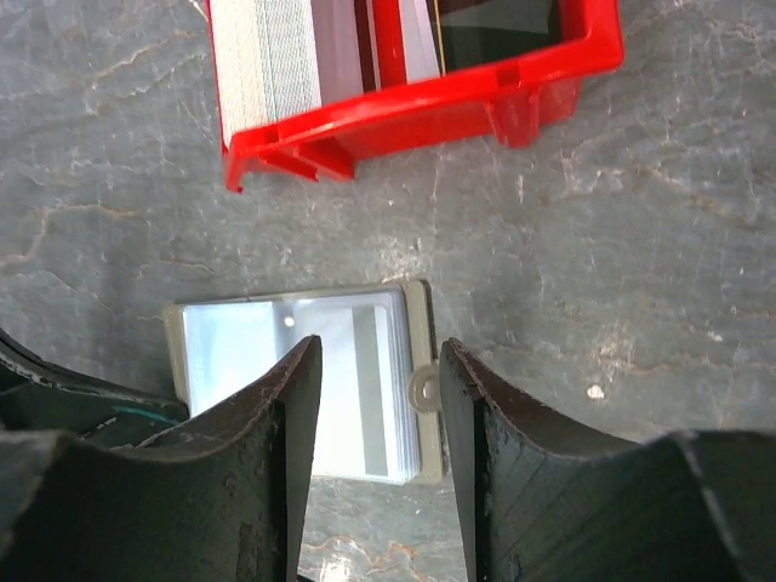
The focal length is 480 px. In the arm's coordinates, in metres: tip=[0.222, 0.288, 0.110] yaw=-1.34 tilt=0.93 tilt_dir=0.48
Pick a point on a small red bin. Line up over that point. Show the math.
Small red bin: at (507, 97)
Going straight down, the gripper lands at: (441, 327)
Error right in the picture ≈ 0.039 m
Error up in the picture ≈ 0.082 m
Picture right, in the arm's axes = (cos(yaw), sin(yaw)) = (cos(-1.34), sin(-1.34)) = (0.229, -0.973)
Picture up, in the arm's axes = (-sin(yaw), cos(yaw)) = (0.973, 0.229)
Move = error right · picture right + error up · picture up = 0.039 · (0.229, -0.973) + 0.082 · (0.973, 0.229) = (0.089, -0.019) m
New position = tip + move = (0.222, 0.288) + (0.089, -0.019) = (0.311, 0.269) m
Length of the move = √(0.089² + (-0.019)²) = 0.091 m
Lined up before the move (within 0.02 m)? 0.091 ≥ 0.02, so no
